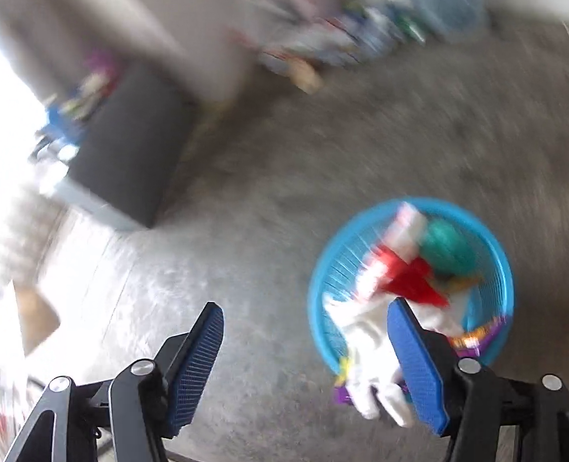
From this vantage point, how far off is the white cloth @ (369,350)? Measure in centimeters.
That's 30.8 cm.
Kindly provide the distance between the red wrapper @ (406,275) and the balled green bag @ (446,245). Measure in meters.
Roughly 0.064 m.
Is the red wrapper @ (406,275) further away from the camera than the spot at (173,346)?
Yes.
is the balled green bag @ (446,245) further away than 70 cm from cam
No.
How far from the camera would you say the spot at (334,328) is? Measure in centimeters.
Depth: 36.5 cm.
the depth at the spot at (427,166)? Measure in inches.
I'd say 24.3 in.
